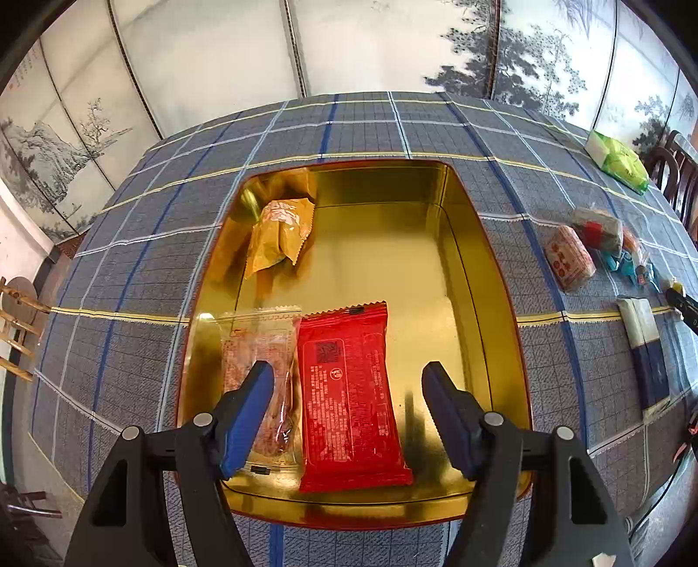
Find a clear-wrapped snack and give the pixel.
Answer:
[257, 348]

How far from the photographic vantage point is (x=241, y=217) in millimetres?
197

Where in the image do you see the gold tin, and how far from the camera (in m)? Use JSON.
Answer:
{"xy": [476, 270], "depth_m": 0.170}

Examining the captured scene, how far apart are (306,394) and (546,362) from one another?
168 mm

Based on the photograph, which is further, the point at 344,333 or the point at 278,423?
the point at 344,333

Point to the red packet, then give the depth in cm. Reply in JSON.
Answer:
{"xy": [349, 392], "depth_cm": 14.3}

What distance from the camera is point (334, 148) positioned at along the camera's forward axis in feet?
0.991

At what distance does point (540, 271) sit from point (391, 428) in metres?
0.177

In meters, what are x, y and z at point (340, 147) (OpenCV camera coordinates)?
(-0.009, -0.188, 0.302)

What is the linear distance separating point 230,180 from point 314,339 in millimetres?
251

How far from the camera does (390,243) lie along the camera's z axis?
214mm

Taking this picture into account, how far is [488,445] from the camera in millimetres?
62

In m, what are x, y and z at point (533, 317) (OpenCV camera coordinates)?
(0.141, 0.016, 0.168)

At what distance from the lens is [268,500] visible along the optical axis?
124 millimetres

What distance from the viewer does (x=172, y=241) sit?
0.248 metres

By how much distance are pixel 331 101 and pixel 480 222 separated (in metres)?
0.425

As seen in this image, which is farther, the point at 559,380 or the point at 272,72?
the point at 272,72

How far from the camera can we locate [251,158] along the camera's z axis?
31.6 centimetres

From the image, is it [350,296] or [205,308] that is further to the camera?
[350,296]

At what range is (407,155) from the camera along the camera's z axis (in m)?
0.283
